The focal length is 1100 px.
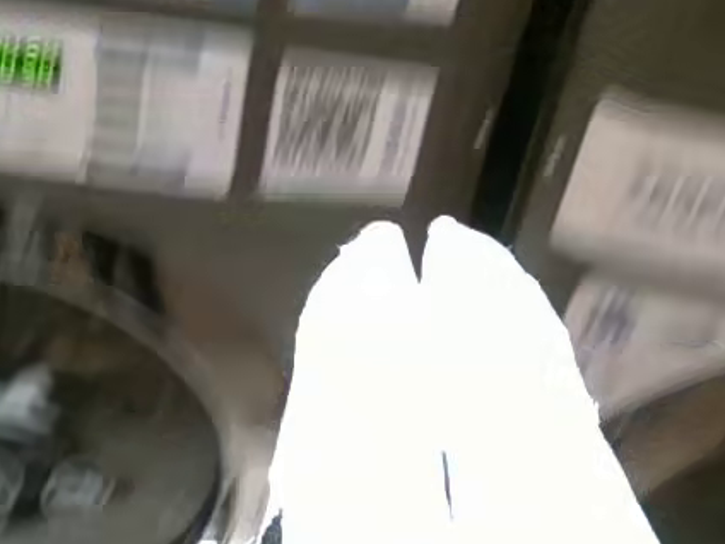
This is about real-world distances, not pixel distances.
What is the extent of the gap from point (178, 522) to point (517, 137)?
0.451 m

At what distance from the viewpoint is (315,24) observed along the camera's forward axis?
689mm

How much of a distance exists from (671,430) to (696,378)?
0.187 feet

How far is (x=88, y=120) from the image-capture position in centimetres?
71.1

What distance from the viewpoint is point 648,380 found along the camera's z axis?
2.760 ft

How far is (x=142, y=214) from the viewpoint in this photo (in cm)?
75.7

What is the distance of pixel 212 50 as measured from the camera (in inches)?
27.14

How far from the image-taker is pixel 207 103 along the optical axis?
0.710 meters

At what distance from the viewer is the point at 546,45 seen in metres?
0.756

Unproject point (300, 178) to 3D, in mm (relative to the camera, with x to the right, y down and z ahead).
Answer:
(-43, -62, 754)

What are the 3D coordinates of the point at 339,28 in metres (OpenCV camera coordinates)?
(-0.015, -0.150, 0.692)

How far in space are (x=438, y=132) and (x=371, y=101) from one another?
0.172 feet

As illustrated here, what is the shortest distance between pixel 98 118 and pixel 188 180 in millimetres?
72

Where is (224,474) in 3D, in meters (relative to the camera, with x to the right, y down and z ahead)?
(-0.116, 0.170, 0.927)

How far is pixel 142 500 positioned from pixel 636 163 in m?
0.501

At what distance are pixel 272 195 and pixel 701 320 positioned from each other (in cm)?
32.1

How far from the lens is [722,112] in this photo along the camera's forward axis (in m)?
0.715

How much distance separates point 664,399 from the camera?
2.802 ft
